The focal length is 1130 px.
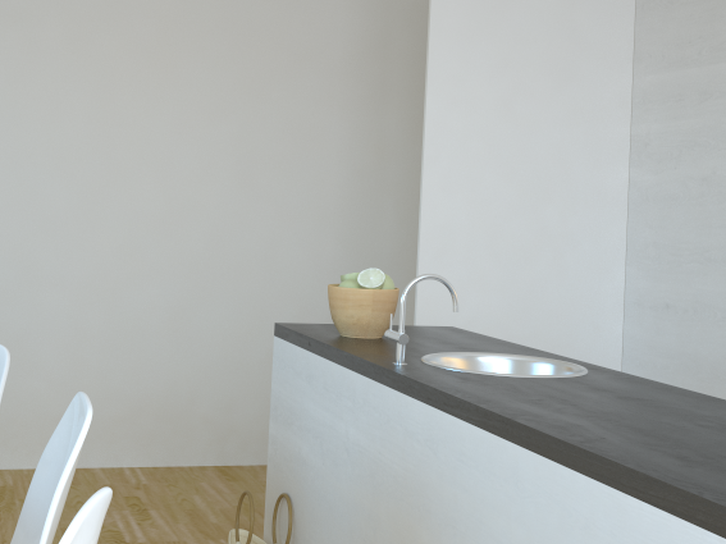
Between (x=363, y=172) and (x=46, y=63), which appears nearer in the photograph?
(x=46, y=63)

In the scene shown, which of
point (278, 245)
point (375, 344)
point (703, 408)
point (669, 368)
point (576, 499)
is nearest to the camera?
point (576, 499)

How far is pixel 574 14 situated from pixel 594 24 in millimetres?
106

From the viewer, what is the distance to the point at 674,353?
4.63 meters

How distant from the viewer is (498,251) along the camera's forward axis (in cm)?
475

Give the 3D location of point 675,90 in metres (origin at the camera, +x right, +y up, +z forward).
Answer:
(1.27, 0.74, 4.63)

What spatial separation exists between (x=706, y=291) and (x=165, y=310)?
2602 mm

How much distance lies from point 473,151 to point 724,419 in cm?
261

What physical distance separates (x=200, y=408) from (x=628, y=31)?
2.75 m

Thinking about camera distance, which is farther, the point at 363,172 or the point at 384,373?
the point at 363,172

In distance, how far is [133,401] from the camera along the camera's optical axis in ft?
18.5

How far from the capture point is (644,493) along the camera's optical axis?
1.67m

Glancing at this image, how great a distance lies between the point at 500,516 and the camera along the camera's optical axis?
6.85ft

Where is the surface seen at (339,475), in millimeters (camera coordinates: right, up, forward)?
(-60, -507, 2911)

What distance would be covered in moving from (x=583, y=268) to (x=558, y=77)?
817 millimetres

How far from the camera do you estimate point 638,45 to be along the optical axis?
192 inches

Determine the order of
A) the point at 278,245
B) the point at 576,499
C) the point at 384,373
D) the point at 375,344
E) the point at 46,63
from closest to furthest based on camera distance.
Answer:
the point at 576,499 < the point at 384,373 < the point at 375,344 < the point at 46,63 < the point at 278,245

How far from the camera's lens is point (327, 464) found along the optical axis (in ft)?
9.87

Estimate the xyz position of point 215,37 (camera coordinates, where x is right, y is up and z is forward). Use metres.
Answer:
(-0.75, 1.19, 5.65)

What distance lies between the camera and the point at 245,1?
569 cm

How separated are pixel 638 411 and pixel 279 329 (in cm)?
148

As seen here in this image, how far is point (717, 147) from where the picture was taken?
14.4 feet

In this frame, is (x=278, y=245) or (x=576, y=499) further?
(x=278, y=245)
